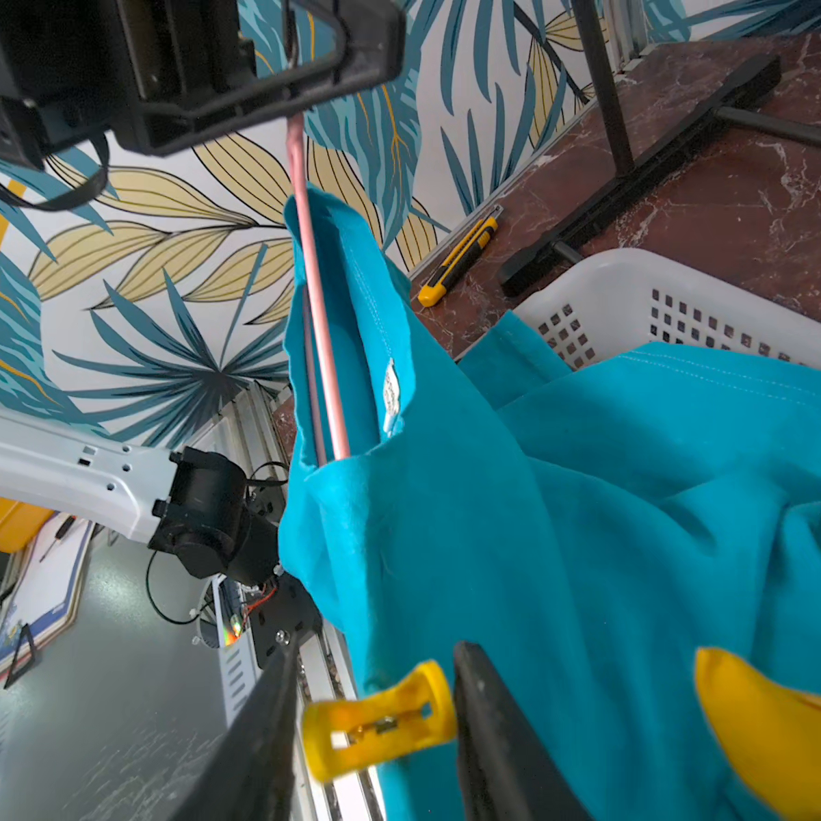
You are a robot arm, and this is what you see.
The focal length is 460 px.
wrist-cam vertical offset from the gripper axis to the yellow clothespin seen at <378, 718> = 0.8 cm down
